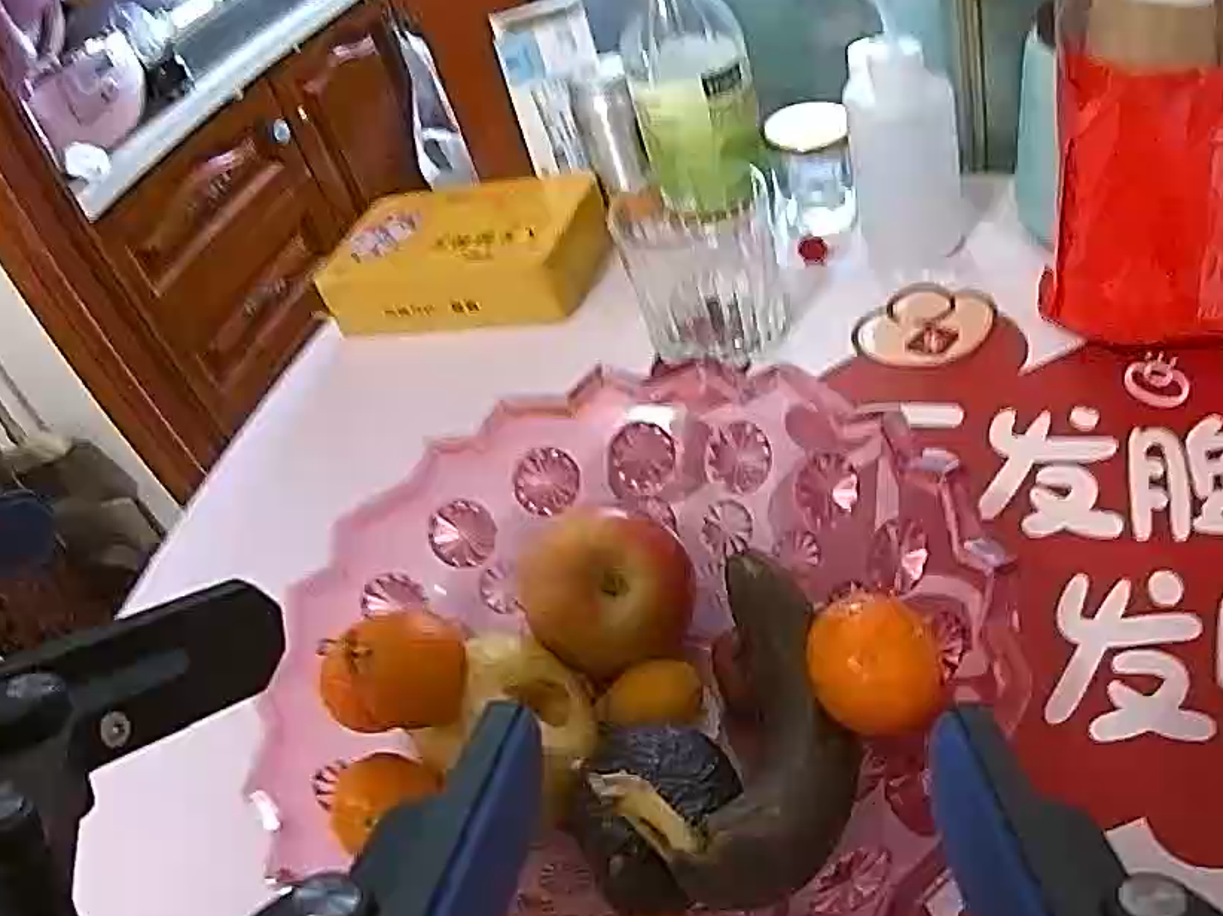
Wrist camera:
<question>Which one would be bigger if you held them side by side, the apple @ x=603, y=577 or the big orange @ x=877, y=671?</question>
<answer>The apple</answer>
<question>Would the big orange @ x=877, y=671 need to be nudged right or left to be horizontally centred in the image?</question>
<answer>Left</answer>
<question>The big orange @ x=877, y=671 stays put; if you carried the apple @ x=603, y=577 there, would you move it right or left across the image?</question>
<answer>Right</answer>
